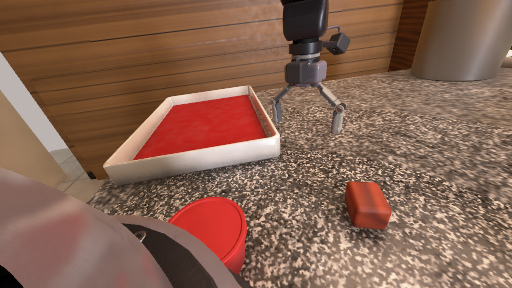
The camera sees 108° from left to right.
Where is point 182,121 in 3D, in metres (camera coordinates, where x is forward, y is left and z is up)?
(0.731, 0.285, 0.087)

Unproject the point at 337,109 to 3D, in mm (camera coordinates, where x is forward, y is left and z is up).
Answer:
(266, -115, 49)

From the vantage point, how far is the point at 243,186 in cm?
40.5

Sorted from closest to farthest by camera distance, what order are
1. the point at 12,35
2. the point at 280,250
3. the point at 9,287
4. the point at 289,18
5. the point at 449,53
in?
the point at 9,287
the point at 289,18
the point at 280,250
the point at 449,53
the point at 12,35

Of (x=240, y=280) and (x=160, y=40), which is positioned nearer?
(x=240, y=280)

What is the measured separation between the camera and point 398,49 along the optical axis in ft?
5.954

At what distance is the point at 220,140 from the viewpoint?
1.831 ft

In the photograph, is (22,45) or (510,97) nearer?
(510,97)

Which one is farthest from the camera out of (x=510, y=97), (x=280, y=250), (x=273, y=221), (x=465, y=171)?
(x=510, y=97)

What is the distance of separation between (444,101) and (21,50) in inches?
108.50

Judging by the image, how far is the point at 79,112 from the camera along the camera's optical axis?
1759mm

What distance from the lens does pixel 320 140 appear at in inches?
21.04

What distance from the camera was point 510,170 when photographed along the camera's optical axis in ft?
1.187

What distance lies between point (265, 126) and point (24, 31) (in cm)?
216.9

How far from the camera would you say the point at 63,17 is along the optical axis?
4.770 feet

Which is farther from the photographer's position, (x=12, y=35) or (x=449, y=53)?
(x=12, y=35)

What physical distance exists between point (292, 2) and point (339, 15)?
1.930 metres

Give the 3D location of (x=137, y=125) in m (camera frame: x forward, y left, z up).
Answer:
(1.895, 1.192, 0.186)

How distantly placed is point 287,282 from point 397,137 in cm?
47.1

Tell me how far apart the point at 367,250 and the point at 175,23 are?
1.932 m

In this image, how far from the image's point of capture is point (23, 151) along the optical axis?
1846 millimetres

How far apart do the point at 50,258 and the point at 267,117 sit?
56.2 cm

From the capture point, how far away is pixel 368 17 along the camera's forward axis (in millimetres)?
1762
